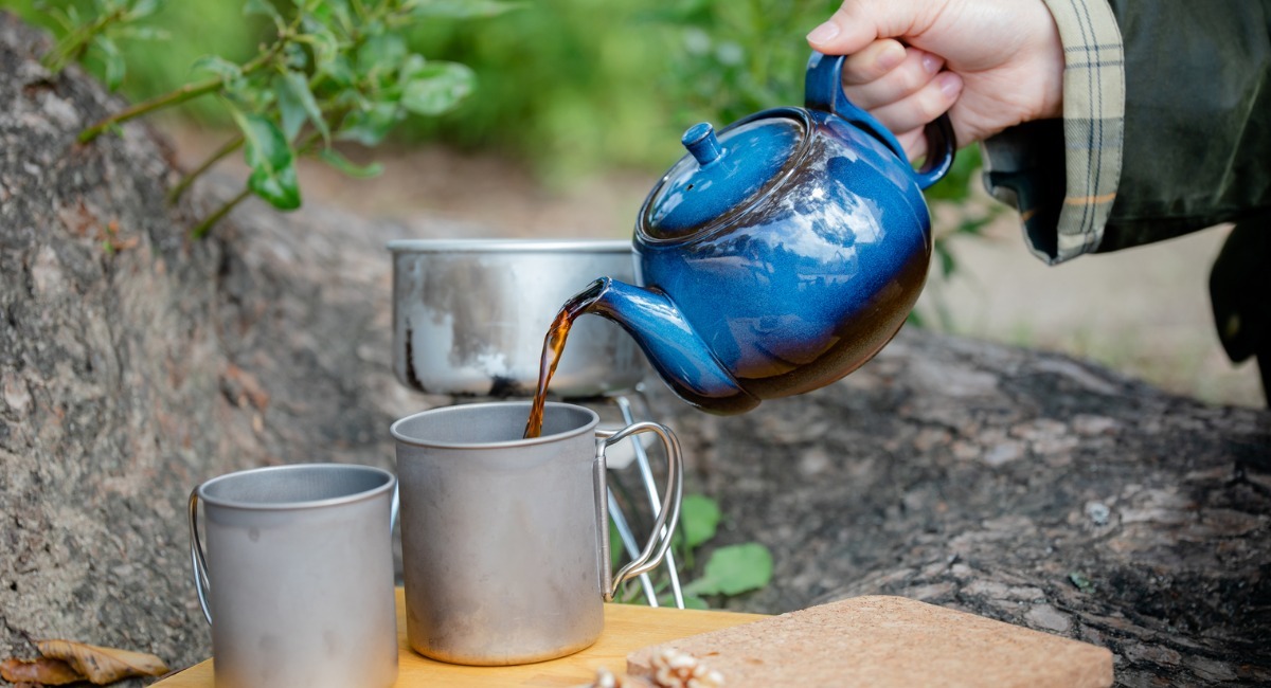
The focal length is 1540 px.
What does the stainless steel mug at 513,529 measure across?
=> 0.100 meters
What's the actual width across the blue ceramic teapot?
=> 0.157 meters
Give the true size of the teapot lid along its longest axis.
=> 0.082 meters
closer one? the stainless steel pot / the blue ceramic teapot
=> the blue ceramic teapot
How far off is the stainless steel mug at 513,529 from whoever took this picture?
=> 0.584 meters
distance camera the teapot lid
=> 0.640 meters
